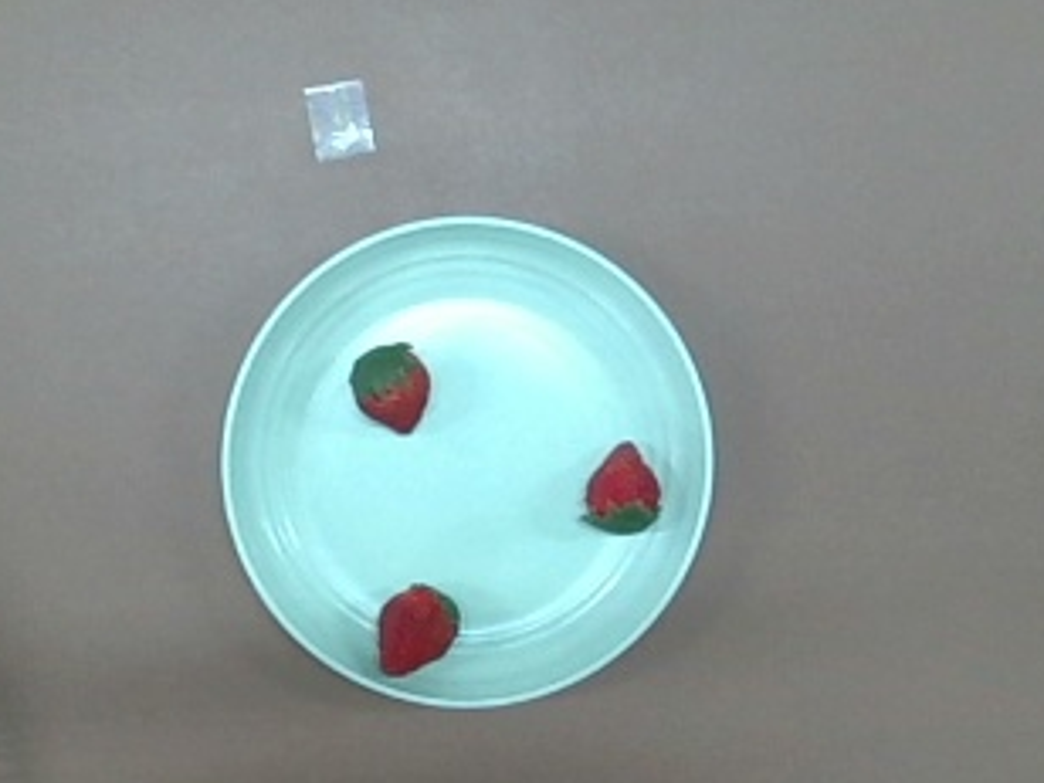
estimated width of the plate seen at <316, 544>:
19.8 cm
camera depth of the plate seen at <316, 544>:
54.5 cm
